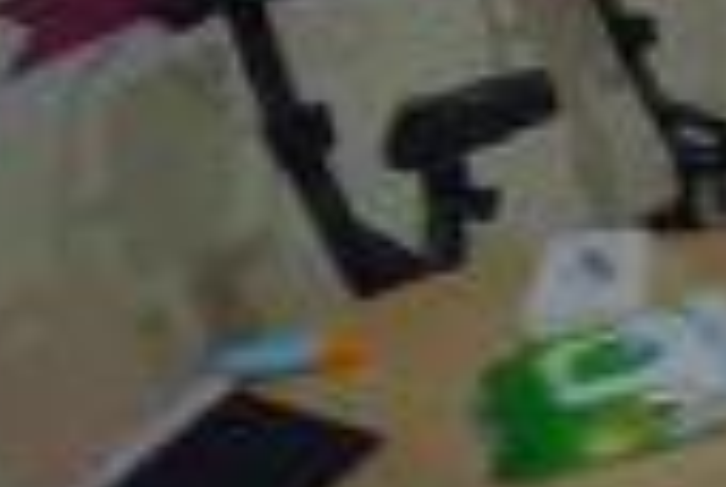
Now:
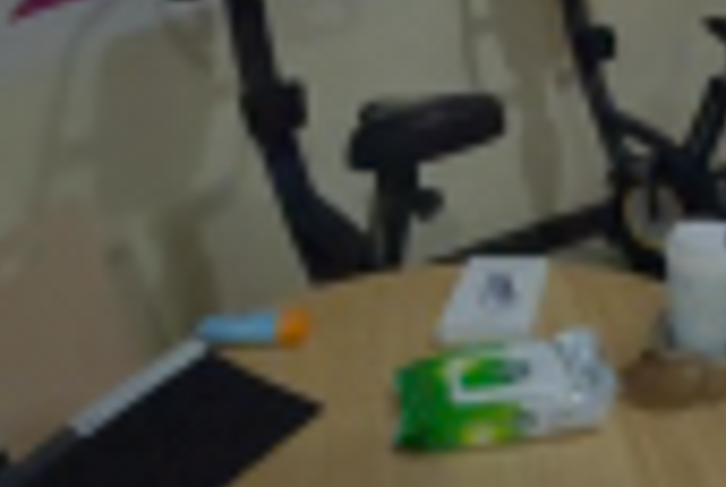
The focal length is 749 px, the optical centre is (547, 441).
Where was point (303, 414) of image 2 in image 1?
[360, 449]
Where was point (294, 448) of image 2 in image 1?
out of view
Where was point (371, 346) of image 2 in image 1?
[440, 353]
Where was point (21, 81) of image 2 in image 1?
[22, 144]
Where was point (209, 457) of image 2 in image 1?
out of view
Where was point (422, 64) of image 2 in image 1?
[454, 79]
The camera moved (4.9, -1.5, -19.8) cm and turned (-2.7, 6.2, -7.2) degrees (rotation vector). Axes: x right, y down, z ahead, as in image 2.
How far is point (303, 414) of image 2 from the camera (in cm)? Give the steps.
Match in image 1: (360, 449)
Lens distortion: too large to triangulate
Depth by eye ≈ 73.6 cm
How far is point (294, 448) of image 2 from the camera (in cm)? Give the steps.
Match in image 1: out of view, so can't triangulate
Depth by eye ≈ 70.1 cm
